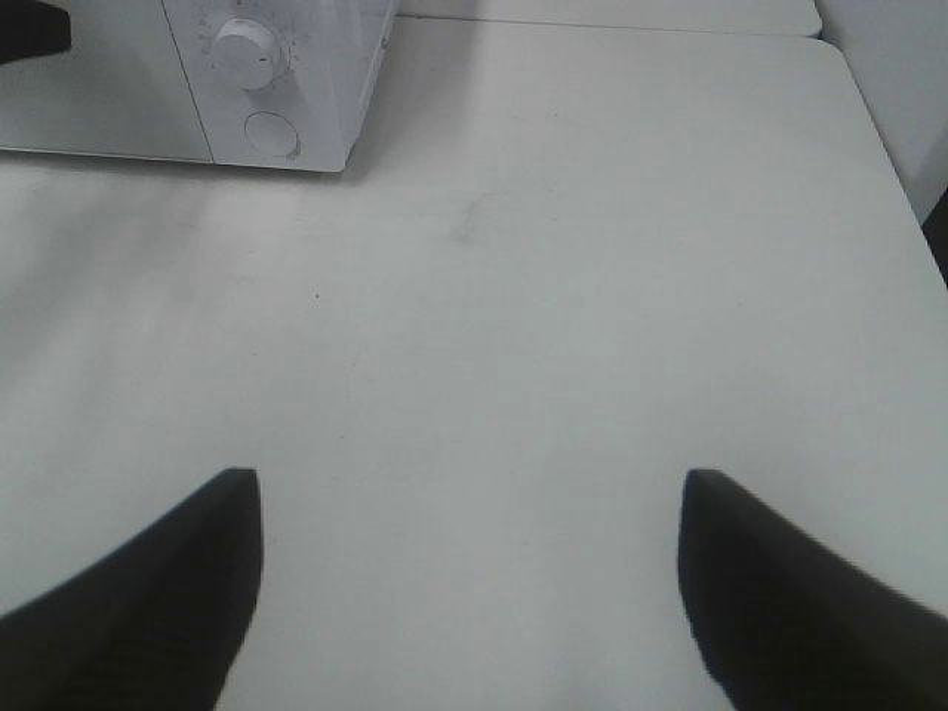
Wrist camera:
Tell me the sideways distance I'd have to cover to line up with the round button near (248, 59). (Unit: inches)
Estimate: 4.9 in to the left.
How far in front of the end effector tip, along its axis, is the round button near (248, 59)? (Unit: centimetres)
Around 36.4 cm to go.
